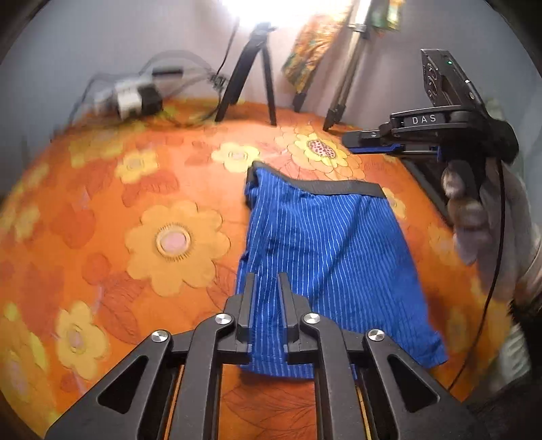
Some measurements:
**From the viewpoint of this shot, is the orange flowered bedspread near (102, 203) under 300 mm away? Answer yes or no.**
yes

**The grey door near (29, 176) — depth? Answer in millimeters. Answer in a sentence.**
There isn't a grey door in this view.

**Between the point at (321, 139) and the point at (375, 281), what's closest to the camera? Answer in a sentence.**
Between the point at (321, 139) and the point at (375, 281), the one closer to the camera is the point at (375, 281).

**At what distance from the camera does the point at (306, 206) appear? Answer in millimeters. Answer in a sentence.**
The z-distance from the camera to the point at (306, 206) is 219 mm.

